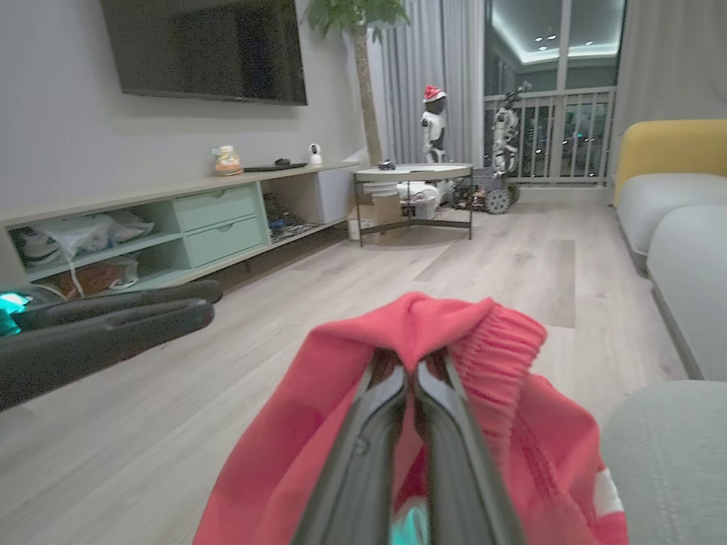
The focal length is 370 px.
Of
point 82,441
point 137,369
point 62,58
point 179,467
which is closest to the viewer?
point 179,467

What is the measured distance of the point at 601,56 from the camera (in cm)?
304.3

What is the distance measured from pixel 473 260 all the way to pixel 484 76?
244.0 centimetres

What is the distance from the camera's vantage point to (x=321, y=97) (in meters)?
2.741

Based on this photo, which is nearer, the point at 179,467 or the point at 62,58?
the point at 179,467

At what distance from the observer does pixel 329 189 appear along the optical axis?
2349mm

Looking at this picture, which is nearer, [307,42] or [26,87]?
[26,87]

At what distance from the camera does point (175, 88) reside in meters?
1.780

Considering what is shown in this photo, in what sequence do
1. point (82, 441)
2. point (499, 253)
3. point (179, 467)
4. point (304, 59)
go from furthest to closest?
point (304, 59), point (499, 253), point (82, 441), point (179, 467)

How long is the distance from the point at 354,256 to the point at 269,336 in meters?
0.940

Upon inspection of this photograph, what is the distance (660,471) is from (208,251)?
1.688m

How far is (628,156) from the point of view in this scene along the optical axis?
90.87 inches

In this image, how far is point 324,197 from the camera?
231.8 cm

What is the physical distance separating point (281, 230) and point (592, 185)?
282.3 centimetres

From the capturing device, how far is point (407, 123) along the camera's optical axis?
11.667 feet

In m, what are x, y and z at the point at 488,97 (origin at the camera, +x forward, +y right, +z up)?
(3.534, 1.203, 1.693)

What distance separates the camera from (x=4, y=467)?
3.083 ft

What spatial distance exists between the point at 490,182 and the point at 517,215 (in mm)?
363

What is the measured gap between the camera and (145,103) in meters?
1.747

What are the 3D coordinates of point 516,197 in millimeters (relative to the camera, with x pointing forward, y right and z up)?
(3257, 1366, 672)

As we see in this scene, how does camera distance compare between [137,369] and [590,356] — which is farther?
[137,369]

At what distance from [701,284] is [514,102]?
2.855 meters

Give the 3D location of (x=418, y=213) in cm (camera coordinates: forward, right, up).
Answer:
(297.9, 44.1, 46.9)
